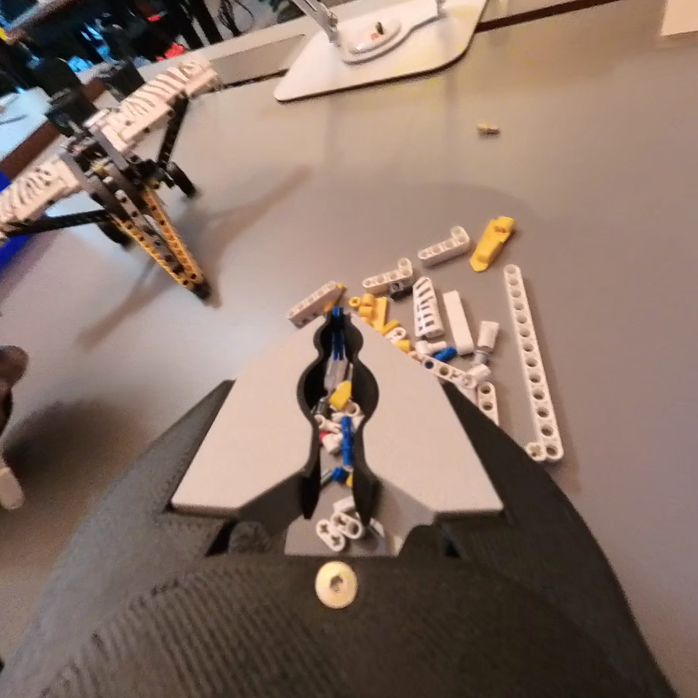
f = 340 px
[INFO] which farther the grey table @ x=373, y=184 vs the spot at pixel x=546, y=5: the spot at pixel x=546, y=5
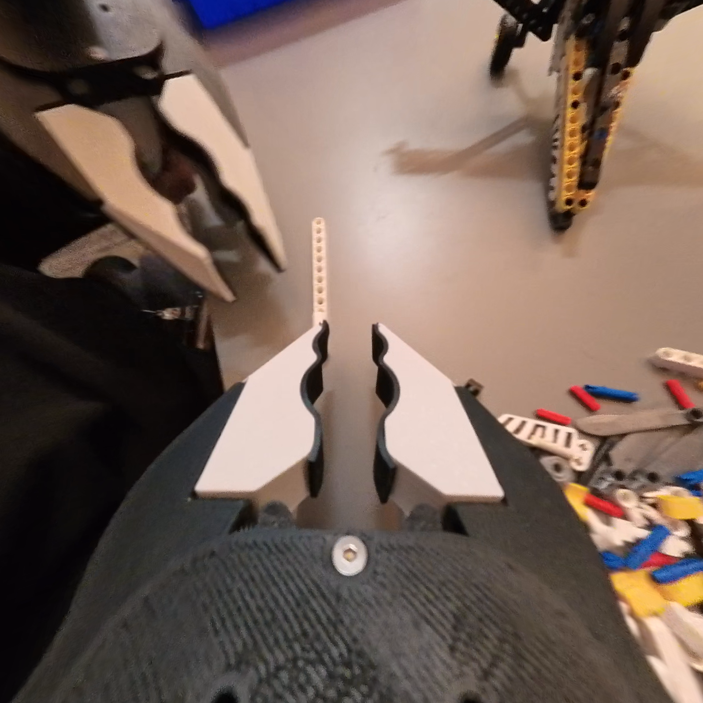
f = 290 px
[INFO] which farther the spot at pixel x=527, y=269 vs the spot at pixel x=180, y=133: the spot at pixel x=527, y=269
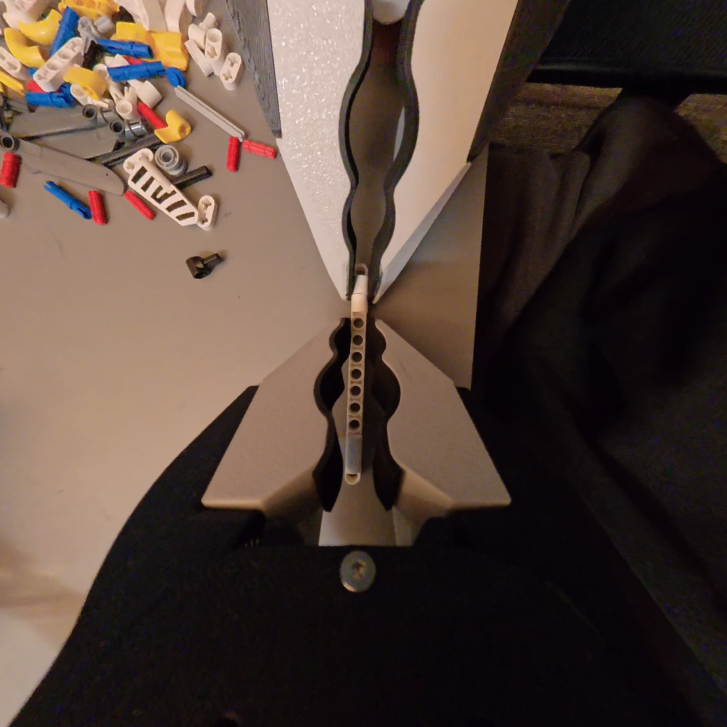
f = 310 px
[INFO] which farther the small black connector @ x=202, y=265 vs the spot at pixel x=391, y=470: the small black connector @ x=202, y=265
